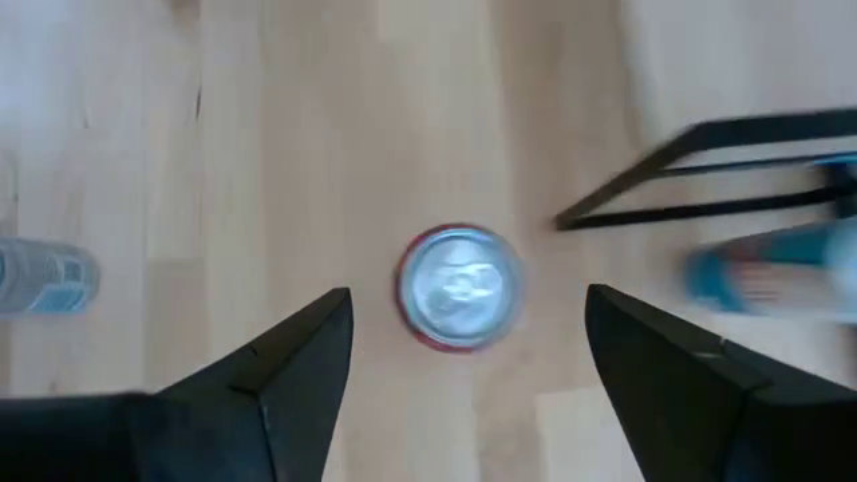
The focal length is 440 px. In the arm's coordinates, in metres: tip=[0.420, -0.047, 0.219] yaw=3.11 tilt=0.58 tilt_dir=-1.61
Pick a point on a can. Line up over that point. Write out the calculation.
Can: at (459, 287)
Where the gripper would land: (449, 325)
Gap right in the picture ≈ 0.005 m
Gap up in the picture ≈ 0.018 m
Picture right, in the arm's axes = (cos(yaw), sin(yaw)) = (cos(3.11), sin(3.11)) = (-1.000, 0.032)
Picture up, in the arm's axes = (-sin(yaw), cos(yaw)) = (-0.032, -1.000)
Move = gap right × picture right + gap up × picture up = 0.005 × (-1.000, 0.032) + 0.018 × (-0.032, -1.000) = (-0.006, -0.018) m
New position = tip + move = (0.420, -0.047) + (-0.006, -0.018) = (0.414, -0.065) m
Distance to move = √((-0.006)² + (-0.018)²) = 0.019 m
Already lined up (within 0.02 m)? 0.019 < 0.02, so yes
